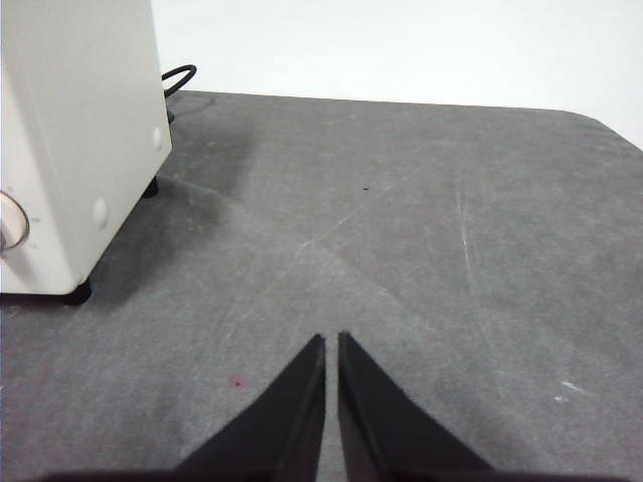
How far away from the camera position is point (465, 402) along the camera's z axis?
250 mm

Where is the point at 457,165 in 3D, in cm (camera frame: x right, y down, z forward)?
(14.5, -8.5, 51.5)

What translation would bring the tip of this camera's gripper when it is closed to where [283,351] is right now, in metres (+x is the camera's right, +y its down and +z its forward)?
(-0.028, 0.038, 0.147)

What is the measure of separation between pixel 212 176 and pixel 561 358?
341 millimetres

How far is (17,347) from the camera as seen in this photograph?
25.9cm

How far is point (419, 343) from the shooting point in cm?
28.3

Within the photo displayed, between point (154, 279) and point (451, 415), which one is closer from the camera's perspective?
point (451, 415)

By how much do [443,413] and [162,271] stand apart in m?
0.210

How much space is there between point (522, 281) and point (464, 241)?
0.197ft

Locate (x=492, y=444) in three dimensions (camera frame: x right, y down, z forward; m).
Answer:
(0.082, 0.103, 0.229)

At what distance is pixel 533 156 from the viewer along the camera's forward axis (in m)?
0.552

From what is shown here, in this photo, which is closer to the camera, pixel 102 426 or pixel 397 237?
pixel 102 426

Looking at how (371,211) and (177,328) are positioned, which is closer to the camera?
(177,328)

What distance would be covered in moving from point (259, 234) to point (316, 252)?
52 mm

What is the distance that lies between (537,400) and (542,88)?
56.9 centimetres

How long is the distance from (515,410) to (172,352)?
19.5cm

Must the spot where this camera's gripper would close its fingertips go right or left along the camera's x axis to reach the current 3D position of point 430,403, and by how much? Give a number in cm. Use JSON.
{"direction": "right", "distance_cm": 5.4}

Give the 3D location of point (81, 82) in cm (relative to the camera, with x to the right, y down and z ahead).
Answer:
(-13.7, -8.7, 25.1)

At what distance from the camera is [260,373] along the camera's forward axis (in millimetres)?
257

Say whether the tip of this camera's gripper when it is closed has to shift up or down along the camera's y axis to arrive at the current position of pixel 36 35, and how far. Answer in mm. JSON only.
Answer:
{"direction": "up", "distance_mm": 123}

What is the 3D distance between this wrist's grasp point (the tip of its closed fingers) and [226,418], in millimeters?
136

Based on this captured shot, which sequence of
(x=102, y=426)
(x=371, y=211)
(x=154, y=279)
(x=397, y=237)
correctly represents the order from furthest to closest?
(x=371, y=211), (x=397, y=237), (x=154, y=279), (x=102, y=426)

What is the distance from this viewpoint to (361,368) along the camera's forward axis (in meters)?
0.098

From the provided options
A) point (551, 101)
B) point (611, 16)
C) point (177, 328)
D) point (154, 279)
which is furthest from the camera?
point (551, 101)

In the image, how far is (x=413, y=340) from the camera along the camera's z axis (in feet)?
0.935

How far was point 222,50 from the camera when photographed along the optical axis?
0.647 m

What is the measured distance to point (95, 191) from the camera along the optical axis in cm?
27.3
